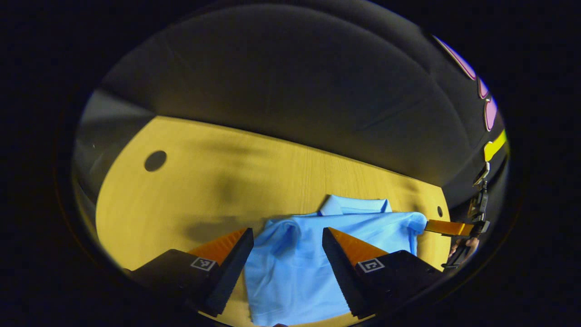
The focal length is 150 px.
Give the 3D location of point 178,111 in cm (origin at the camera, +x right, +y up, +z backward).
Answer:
(-24.9, 14.0, -22.9)

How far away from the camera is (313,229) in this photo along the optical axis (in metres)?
0.201

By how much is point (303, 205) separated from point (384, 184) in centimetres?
23.5

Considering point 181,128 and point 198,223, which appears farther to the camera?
point 181,128

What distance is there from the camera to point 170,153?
219 millimetres

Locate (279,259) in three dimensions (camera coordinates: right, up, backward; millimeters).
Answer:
(-14, -141, -157)

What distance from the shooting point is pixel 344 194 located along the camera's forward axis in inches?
10.39

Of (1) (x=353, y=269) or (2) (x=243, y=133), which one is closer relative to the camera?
(1) (x=353, y=269)

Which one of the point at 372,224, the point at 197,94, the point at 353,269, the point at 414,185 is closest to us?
the point at 353,269

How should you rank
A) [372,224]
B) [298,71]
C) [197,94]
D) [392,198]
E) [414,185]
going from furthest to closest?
1. [414,185]
2. [392,198]
3. [372,224]
4. [197,94]
5. [298,71]

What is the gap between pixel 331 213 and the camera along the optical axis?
0.738ft

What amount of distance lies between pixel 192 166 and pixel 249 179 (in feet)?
0.361

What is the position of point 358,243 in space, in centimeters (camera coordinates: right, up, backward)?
(5.9, -7.5, -9.9)

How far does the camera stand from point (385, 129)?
0.675ft

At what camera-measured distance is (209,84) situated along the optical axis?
6.45 inches

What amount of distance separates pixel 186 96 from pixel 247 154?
0.181 m

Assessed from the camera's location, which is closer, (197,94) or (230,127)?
(197,94)

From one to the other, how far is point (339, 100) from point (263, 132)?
167mm

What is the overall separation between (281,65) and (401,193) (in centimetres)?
43.0

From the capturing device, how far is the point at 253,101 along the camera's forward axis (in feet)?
0.654

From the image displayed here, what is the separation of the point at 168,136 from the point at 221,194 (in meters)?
0.216

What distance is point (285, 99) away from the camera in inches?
7.45

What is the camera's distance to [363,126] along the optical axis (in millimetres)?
213
